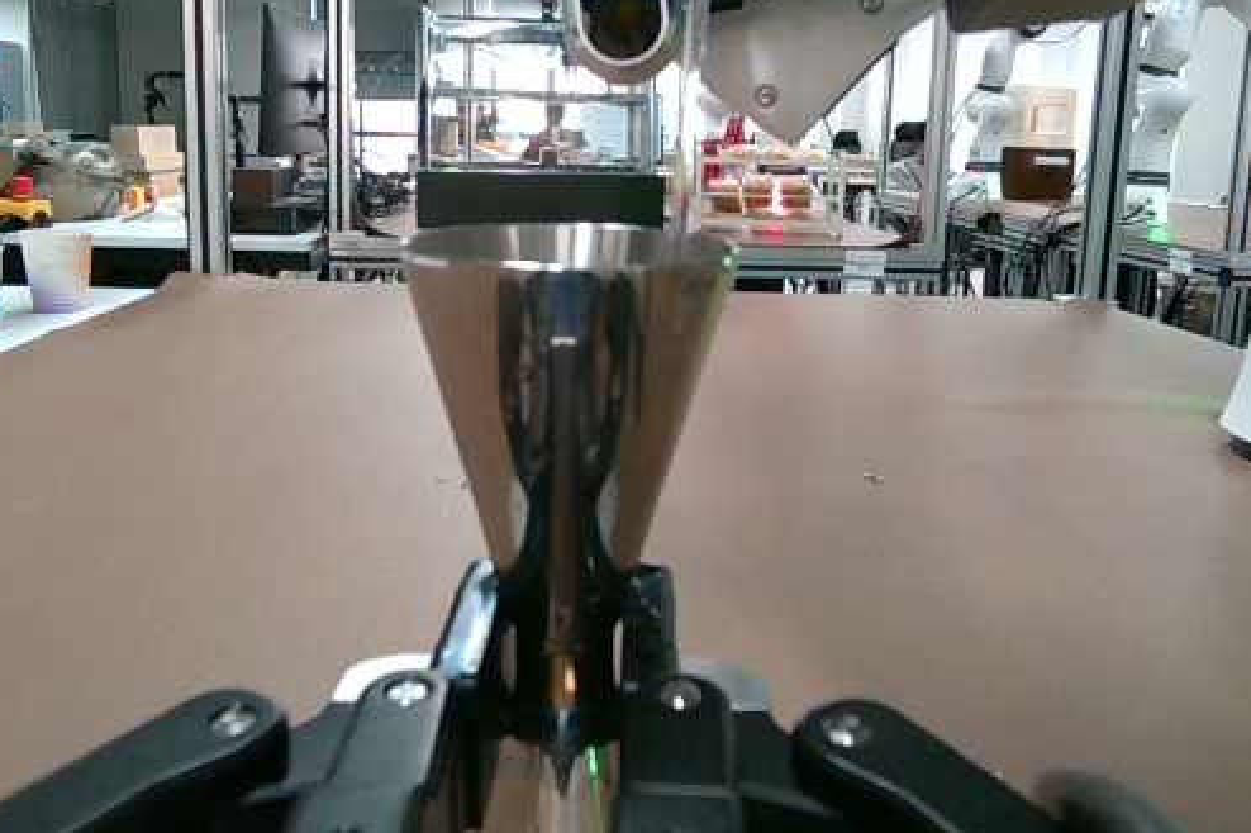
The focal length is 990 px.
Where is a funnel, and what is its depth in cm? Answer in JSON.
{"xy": [565, 330], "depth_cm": 11.7}
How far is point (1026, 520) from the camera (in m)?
0.53
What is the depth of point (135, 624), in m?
0.39
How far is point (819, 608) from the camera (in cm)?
42.1
